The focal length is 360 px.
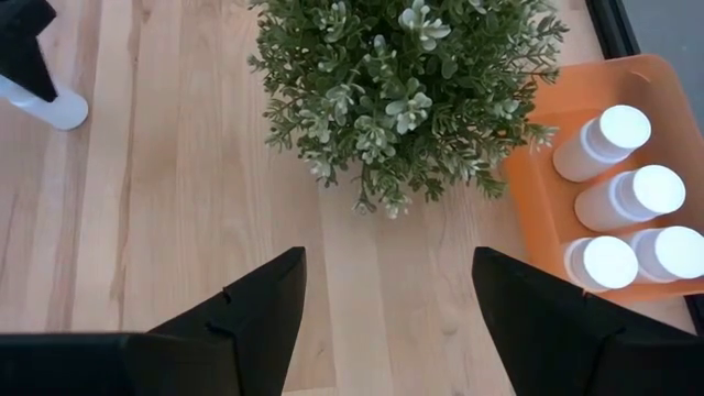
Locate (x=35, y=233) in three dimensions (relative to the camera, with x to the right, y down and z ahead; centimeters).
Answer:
(-30.9, 3.3, 34.5)

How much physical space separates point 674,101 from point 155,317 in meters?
0.479

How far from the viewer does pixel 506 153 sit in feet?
0.680

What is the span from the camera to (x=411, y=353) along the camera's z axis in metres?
0.300

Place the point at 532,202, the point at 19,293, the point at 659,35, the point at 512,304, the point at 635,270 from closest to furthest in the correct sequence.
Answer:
the point at 512,304, the point at 635,270, the point at 532,202, the point at 19,293, the point at 659,35

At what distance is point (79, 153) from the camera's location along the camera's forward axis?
0.365 m

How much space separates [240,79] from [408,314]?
0.945 ft

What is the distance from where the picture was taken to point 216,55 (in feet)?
1.266

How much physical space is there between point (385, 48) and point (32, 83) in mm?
322

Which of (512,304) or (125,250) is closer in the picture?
(512,304)

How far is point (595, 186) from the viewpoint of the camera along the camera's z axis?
0.301 m

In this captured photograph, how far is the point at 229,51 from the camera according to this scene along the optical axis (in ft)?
1.269

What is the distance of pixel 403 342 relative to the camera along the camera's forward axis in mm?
303

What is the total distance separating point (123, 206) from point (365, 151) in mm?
283

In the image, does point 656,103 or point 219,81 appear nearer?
point 656,103

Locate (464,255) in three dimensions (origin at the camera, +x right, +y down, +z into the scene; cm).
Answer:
(9.8, 4.9, 31.8)

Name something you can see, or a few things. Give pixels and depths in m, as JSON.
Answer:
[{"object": "orange basket", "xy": [545, 204], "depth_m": 0.265}, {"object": "bushy potted plant", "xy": [407, 77], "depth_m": 0.168}]

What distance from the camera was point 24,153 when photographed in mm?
368
